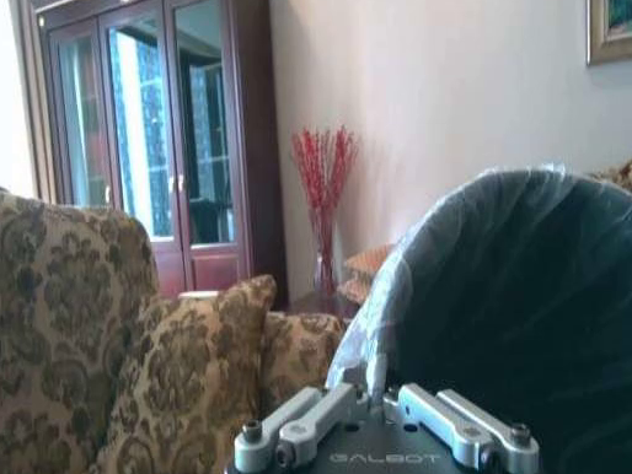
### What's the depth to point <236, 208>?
7.6 feet.

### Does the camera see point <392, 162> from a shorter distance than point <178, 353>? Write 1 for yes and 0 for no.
0

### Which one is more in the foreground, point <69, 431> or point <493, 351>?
Point <493, 351>.

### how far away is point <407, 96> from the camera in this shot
7.6 feet.

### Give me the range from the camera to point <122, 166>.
8.8 feet.

